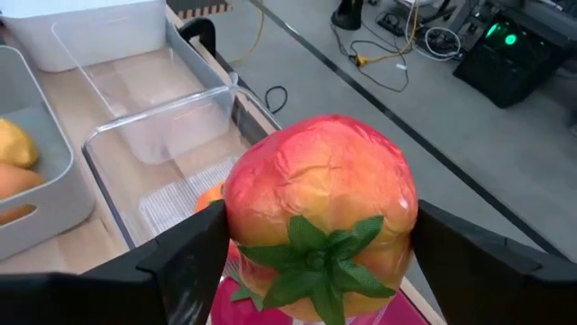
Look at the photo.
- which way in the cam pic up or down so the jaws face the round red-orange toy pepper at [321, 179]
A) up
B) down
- A
